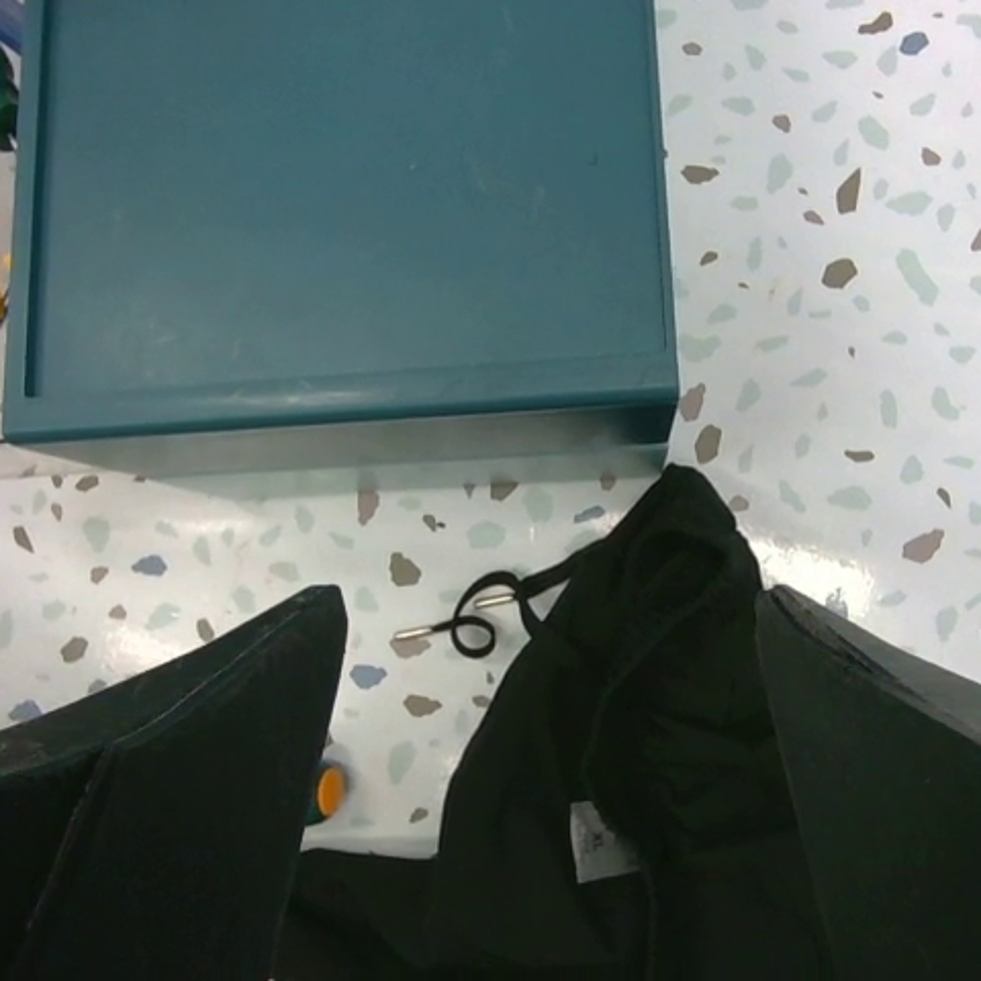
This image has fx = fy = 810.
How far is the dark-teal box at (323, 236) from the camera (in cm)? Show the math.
True span ≈ 22.7 cm
Opposite edges: (15, 236), (667, 236)
Span in the image = 667 − 15 = 652 px
Depth = focal length × true span / span in the image = 810 × 22.7 / 652 = 28.2 cm
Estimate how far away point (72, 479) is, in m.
0.442
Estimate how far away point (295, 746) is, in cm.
12.0
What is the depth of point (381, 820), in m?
0.402
